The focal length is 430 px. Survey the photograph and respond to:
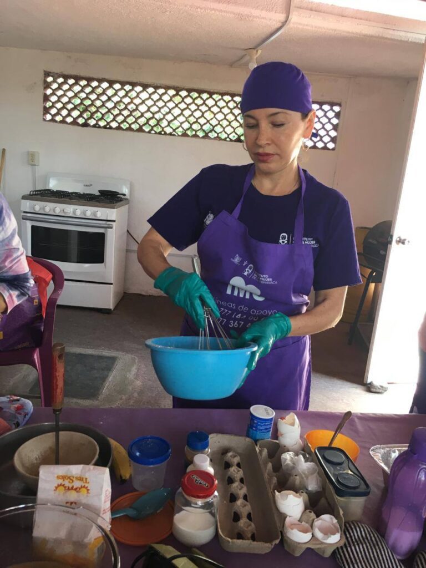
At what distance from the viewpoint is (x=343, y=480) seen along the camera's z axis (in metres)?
0.80

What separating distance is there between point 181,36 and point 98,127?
4.38ft

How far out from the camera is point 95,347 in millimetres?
3207

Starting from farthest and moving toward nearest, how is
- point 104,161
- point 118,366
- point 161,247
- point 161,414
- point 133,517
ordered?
1. point 104,161
2. point 118,366
3. point 161,247
4. point 161,414
5. point 133,517

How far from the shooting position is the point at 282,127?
1113 mm

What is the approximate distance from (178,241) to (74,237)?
2580 millimetres

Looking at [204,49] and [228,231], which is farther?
[204,49]

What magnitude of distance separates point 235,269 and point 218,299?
0.10 m

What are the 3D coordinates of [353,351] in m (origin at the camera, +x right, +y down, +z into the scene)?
(1.18, 0.57, 3.64)

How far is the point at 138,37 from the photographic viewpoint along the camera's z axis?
3.18 m

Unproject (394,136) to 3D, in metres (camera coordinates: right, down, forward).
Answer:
(1.71, -1.39, 4.09)

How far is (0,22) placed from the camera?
307 cm

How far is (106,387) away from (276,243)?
1842 mm

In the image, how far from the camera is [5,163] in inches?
163

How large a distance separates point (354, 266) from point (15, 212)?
3.93 m

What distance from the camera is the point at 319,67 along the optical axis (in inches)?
147

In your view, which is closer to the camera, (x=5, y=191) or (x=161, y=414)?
(x=161, y=414)

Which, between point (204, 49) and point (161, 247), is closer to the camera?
point (161, 247)

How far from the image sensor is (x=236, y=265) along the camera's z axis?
1.24 m

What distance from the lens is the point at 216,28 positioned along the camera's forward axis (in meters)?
2.80

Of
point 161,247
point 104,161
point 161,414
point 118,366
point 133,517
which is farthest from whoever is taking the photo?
point 104,161

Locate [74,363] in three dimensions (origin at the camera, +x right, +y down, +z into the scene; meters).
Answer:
(-0.94, 0.54, 2.94)

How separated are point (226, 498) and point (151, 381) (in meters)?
2.06
